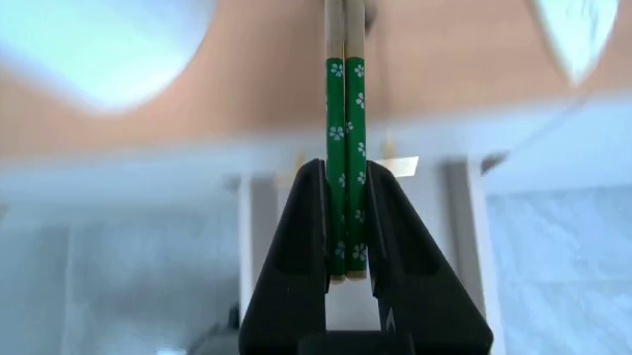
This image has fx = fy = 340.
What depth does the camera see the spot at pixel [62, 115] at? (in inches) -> 10.9 in
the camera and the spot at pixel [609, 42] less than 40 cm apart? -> yes
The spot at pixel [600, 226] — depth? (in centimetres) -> 83.0 cm
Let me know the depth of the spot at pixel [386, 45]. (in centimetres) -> 23.5 cm
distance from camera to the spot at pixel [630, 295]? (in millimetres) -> 805 mm
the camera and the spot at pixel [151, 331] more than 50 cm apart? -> yes
